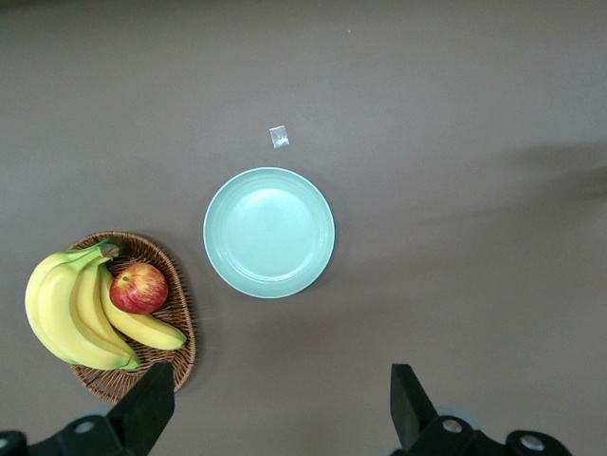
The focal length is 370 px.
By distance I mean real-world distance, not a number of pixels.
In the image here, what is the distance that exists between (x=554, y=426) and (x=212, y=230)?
636 millimetres

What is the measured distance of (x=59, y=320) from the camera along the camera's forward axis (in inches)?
18.76

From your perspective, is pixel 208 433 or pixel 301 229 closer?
pixel 301 229

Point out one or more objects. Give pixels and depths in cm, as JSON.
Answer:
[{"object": "pale mint-green plate", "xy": [268, 233], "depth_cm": 57.0}, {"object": "wicker basket", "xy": [182, 317], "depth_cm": 56.7}, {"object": "small pale scrap", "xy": [280, 138], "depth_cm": 56.2}]

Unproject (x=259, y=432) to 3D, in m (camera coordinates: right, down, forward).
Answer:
(-0.079, 0.336, 0.612)

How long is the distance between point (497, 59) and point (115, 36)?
576 millimetres

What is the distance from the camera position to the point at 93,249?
1.646 ft

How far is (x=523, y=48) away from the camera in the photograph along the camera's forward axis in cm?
54.1

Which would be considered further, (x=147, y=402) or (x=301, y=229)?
(x=301, y=229)

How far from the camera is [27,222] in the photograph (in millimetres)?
583

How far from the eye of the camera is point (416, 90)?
0.55 metres

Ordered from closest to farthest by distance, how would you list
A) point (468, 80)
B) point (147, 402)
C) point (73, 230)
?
point (147, 402), point (468, 80), point (73, 230)

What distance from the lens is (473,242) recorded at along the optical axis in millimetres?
573

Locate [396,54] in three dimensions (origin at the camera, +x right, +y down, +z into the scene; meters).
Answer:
(0.135, -0.265, 0.546)

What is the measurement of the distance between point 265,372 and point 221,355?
3.02 inches

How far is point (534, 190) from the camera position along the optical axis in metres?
0.56

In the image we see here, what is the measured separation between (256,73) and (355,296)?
37.6 centimetres

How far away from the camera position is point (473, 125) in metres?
0.55
